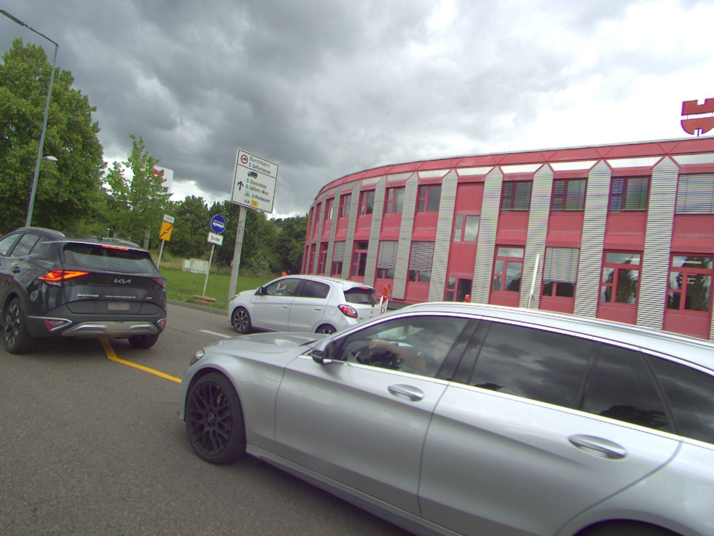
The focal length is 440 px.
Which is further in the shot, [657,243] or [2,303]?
[657,243]

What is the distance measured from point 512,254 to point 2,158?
27267 mm

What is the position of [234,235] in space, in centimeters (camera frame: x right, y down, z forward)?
(-1606, -407, 5817)

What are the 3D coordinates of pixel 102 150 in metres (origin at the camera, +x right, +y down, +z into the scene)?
(-17.16, -7.65, 30.01)

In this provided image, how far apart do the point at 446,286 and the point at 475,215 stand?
3416 millimetres

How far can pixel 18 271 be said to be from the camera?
5859 mm

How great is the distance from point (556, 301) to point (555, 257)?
1.78 meters

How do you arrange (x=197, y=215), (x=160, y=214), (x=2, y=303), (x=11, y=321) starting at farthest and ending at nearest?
(x=197, y=215), (x=160, y=214), (x=2, y=303), (x=11, y=321)

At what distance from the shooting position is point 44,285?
17.9 ft

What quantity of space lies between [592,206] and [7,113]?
2928cm

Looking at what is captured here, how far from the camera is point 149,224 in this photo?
62.1 feet

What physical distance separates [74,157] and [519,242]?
999 inches

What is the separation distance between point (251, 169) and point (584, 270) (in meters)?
13.2

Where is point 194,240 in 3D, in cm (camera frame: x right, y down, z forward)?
(-2326, -379, 6346)

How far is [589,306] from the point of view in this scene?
17.2 m

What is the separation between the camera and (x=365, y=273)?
2419 cm

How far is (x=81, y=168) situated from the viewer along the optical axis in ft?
86.7

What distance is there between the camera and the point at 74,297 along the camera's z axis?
552 cm

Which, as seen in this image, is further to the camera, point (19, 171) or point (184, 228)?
point (184, 228)

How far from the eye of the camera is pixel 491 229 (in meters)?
19.8

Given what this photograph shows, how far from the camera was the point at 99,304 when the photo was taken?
5740mm

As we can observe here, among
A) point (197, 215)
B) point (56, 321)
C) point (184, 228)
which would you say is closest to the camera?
point (56, 321)

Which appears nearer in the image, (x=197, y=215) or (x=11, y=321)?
(x=11, y=321)
